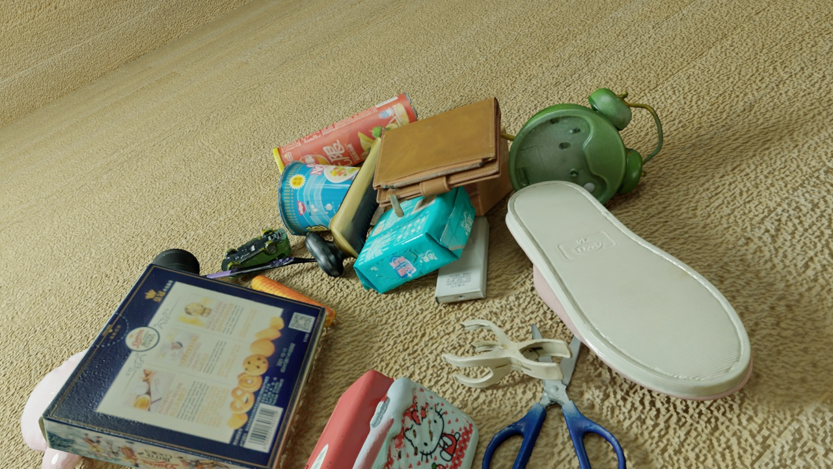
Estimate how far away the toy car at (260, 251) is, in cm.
75.2
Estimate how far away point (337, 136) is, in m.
0.850
